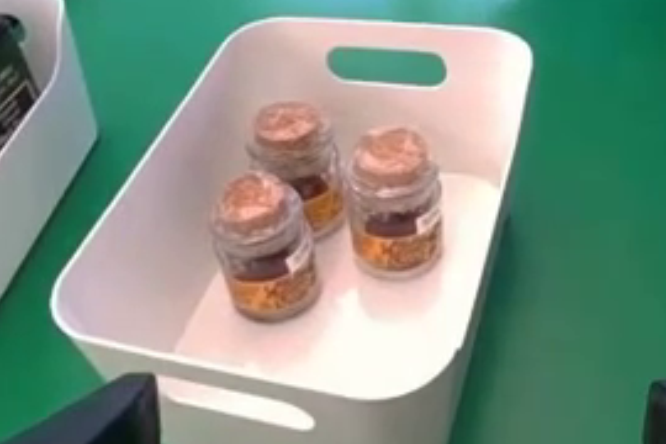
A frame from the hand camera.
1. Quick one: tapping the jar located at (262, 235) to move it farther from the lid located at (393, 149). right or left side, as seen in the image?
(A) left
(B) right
B
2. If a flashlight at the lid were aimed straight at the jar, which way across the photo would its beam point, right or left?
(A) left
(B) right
A
